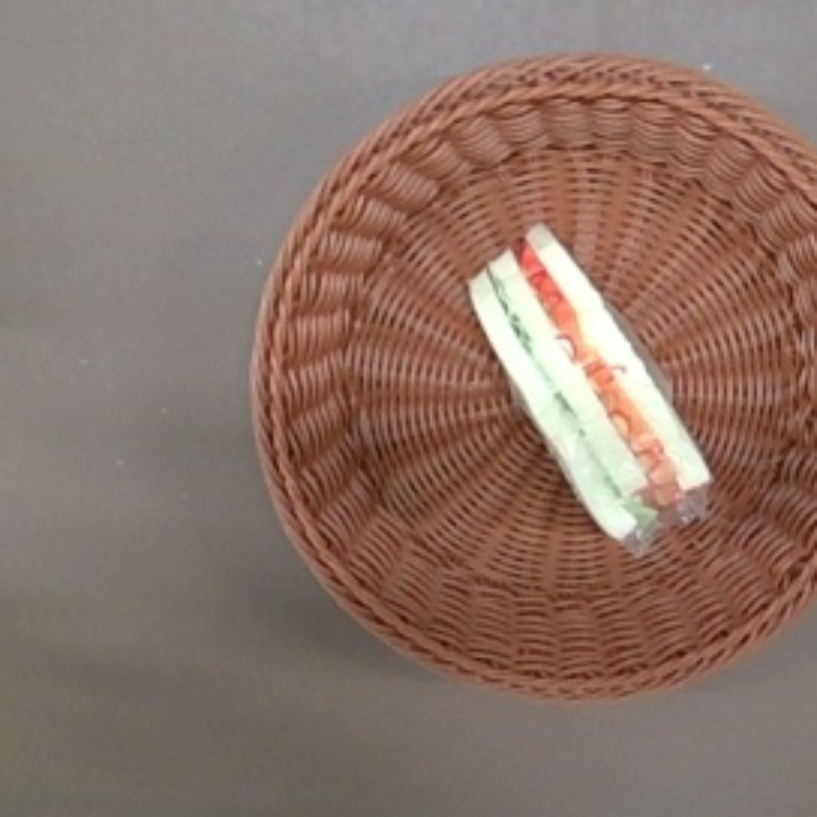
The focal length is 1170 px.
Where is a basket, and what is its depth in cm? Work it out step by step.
Location: (410, 572)
Endpoints: (578, 58), (578, 698)
Apparent span = 698 - 58 = 640 px
Real span ≈ 28.8 cm
Distance from the camera = focal length × real span / apparent span = 1170 × 28.8 / 640 = 52.6 cm
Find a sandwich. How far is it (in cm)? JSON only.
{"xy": [587, 385], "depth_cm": 48.5}
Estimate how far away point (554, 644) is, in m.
0.576
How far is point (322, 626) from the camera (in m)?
0.613
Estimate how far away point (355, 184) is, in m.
0.496
